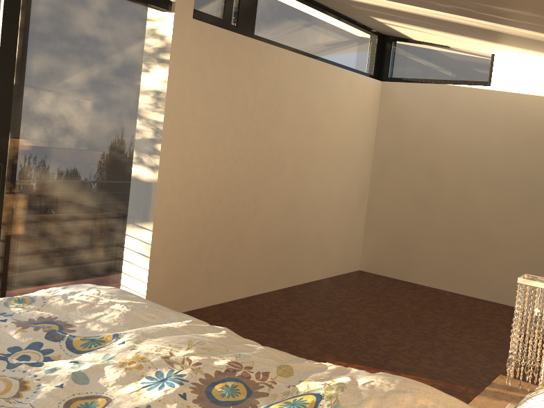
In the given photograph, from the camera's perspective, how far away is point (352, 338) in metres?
4.13

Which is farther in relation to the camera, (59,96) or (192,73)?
(192,73)

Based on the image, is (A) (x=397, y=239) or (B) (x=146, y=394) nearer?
(B) (x=146, y=394)

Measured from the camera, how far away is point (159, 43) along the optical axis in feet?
12.5

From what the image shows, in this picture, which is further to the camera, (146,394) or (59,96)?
(59,96)

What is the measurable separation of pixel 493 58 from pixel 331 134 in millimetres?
1707

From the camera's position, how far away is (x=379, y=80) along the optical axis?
249 inches

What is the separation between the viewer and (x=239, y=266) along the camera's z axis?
187 inches

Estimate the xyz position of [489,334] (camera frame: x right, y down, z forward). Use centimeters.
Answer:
(162, 97, 454)

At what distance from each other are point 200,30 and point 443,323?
9.27 ft

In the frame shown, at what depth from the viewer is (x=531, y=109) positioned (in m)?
5.37

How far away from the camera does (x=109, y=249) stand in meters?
3.74

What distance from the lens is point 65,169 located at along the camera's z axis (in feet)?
11.2

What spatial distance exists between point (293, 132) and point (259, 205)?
0.70 metres

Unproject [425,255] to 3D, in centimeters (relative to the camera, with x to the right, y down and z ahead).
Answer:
(150, 51, 600)

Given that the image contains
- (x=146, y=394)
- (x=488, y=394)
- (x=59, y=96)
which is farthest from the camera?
(x=59, y=96)

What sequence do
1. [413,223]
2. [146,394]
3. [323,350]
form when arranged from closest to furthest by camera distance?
[146,394]
[323,350]
[413,223]

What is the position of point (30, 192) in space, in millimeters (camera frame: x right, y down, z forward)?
(-1260, -62, 3258)

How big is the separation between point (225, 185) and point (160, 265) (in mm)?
772

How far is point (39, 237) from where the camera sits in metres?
3.35

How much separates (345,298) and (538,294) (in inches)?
121

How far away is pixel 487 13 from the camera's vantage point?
12.6ft

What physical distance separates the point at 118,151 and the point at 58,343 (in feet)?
6.41
